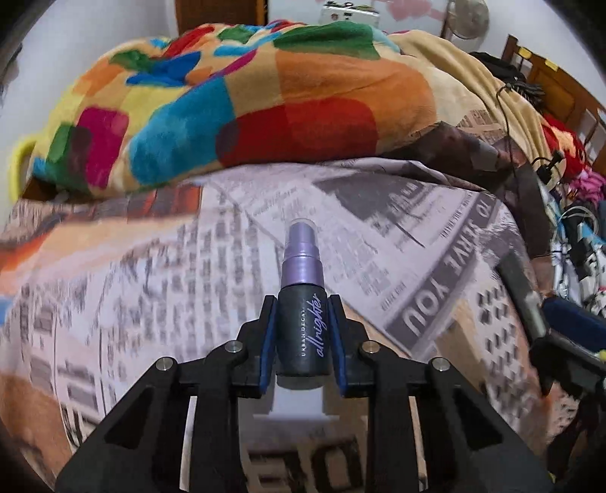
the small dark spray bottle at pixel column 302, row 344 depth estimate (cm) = 9
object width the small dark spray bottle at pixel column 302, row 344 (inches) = 1
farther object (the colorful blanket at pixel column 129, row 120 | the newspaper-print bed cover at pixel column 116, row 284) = colorful blanket
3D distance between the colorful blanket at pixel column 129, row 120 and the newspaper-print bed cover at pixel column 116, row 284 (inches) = 11
